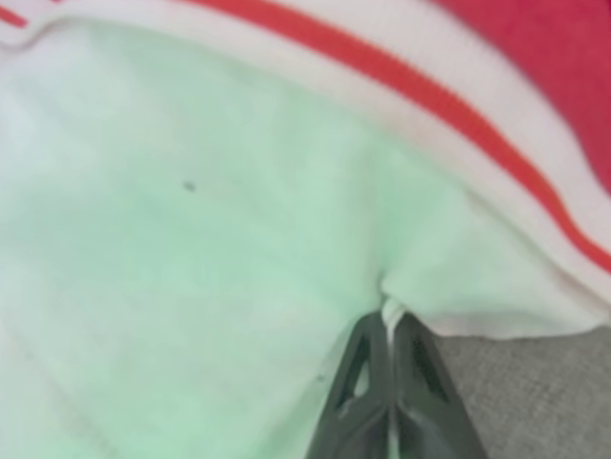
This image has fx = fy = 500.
Tell me the distance between the camera and the point at (511, 411). I need it in inches. Reply in plain English.
I'd estimate 3.5in.
Give me the depth of the point at (609, 418). I need it in inches. Reply in plain English.
Around 3.3in.
Say the depth of the point at (576, 434). I need it in inches. Reply in plain English.
Roughly 3.3in.
Judging from the image, how far is the point at (609, 398) from the point at (511, 411)? I need it in inches. Reply in plain English.
About 0.7in.
Along the viewing direction, how far away is the point at (609, 398)? I need it in inches. Reply in plain English.
Roughly 3.3in from the viewpoint.
Depth reading at the point at (591, 400)? I need it in inches. Reply in plain English.
Looks like 3.4in.
